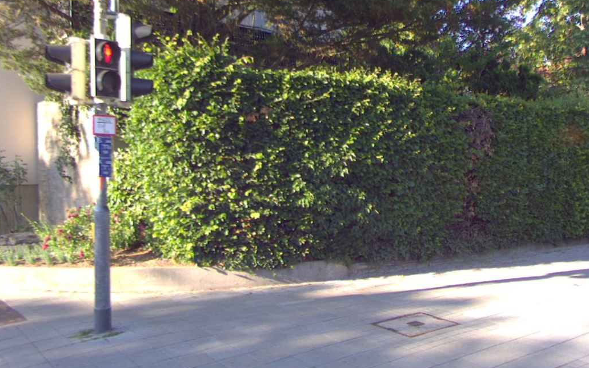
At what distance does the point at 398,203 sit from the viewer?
8.72m

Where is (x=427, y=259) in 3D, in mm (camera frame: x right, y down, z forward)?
(2207, 1222, 9592)

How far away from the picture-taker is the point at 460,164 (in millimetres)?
9569

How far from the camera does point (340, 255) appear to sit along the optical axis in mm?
8377

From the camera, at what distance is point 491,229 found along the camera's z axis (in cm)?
1062

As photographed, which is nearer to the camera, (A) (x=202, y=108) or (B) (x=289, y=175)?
(A) (x=202, y=108)

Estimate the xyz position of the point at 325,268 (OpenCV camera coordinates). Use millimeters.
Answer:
(436, 1174, 8214)

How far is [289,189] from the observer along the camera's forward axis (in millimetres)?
7789

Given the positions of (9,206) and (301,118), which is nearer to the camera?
(301,118)

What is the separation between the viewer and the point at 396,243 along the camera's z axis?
907cm

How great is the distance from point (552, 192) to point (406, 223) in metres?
4.31

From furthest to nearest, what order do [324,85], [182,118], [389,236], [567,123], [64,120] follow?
[567,123] > [64,120] > [389,236] > [324,85] > [182,118]

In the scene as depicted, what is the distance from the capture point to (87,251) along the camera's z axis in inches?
339

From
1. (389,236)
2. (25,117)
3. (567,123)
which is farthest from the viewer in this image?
(25,117)

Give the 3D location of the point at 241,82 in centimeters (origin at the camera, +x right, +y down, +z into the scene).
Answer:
(-70, -129, 749)

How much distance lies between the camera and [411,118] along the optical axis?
8.49 meters

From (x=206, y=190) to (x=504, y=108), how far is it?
581cm

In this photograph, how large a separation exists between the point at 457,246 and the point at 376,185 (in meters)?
2.27

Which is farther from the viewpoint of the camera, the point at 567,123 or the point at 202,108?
the point at 567,123

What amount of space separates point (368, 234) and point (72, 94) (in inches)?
190

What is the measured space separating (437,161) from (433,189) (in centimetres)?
43

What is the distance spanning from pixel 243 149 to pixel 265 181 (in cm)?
52

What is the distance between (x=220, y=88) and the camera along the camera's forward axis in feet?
23.9
